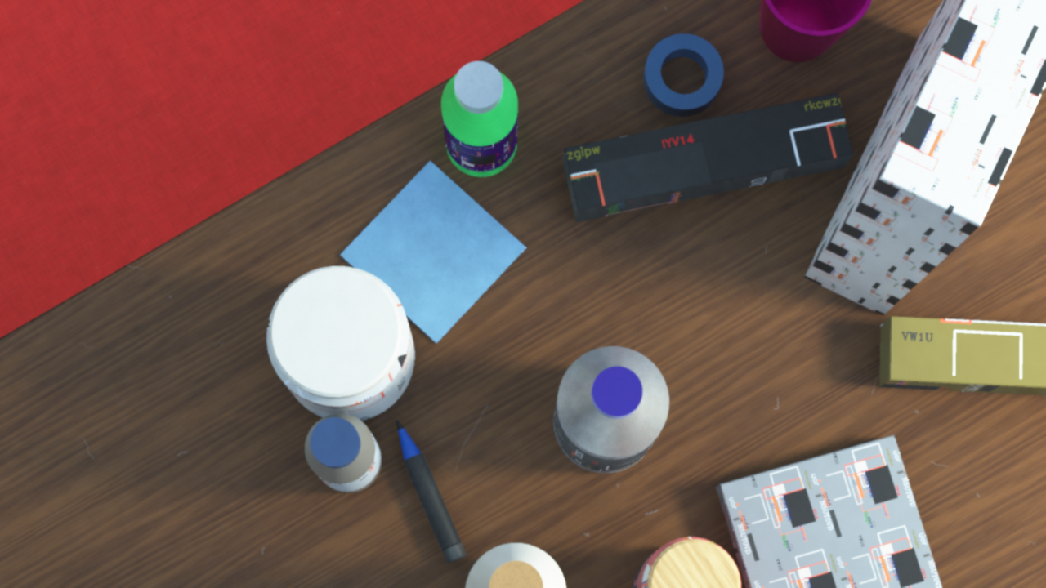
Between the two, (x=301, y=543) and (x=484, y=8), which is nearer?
(x=301, y=543)

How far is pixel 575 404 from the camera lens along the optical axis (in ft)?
4.104

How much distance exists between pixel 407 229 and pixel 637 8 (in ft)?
0.728

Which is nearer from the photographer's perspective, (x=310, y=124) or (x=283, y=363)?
(x=283, y=363)

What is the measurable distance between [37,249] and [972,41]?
54.15 inches

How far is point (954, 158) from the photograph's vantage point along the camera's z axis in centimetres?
110.9

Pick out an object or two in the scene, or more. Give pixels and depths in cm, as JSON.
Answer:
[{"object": "bottle", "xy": [480, 119], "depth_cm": 128.7}]

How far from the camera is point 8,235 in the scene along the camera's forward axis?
2.256 m

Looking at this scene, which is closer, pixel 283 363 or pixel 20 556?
pixel 283 363

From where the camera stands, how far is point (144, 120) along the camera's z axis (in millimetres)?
2280

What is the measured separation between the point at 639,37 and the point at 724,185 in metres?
0.124

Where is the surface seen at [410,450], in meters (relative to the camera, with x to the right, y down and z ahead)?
(-0.074, 0.103, 1.358)

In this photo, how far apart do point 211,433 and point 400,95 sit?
97.0 centimetres

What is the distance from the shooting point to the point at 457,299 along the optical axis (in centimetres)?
138.5

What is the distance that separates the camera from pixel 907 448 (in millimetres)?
1373

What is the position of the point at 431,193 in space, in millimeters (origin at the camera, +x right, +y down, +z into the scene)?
(-62, -68, 1398)

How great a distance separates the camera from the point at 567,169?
1377mm

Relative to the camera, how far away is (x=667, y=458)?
4.497ft
